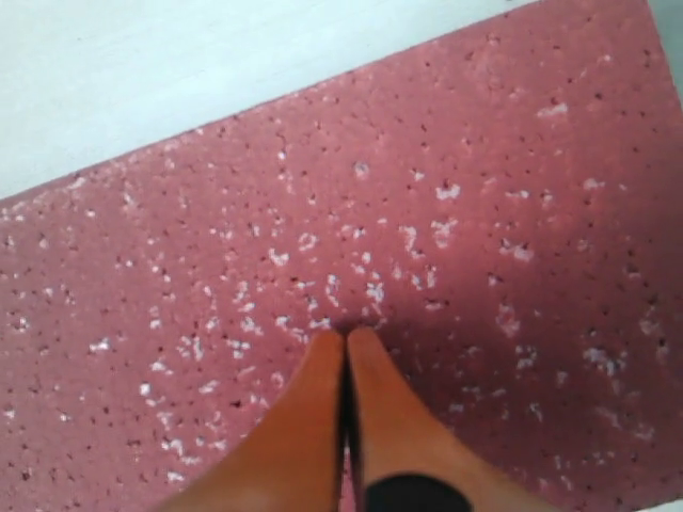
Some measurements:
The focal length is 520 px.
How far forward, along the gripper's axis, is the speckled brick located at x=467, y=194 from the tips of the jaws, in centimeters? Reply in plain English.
For the fingertips to be even with the speckled brick located at x=467, y=194, the arm must advance 1.6 cm.
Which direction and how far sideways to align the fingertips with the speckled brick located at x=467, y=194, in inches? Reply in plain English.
Lining my fingers up with the speckled brick located at x=467, y=194 takes a sideways move of 1.1 in right.
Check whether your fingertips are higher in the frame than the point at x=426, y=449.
Yes.
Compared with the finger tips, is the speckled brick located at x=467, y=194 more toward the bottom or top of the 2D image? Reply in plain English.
The speckled brick located at x=467, y=194 is closer to the top edge than the finger tips.
